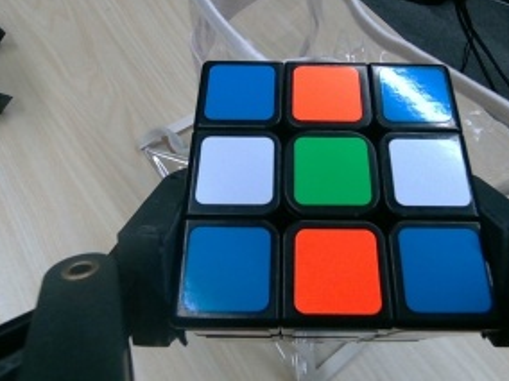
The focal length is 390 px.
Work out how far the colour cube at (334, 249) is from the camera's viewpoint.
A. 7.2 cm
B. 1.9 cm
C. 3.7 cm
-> A
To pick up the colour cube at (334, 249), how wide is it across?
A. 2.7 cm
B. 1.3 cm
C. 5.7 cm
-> C
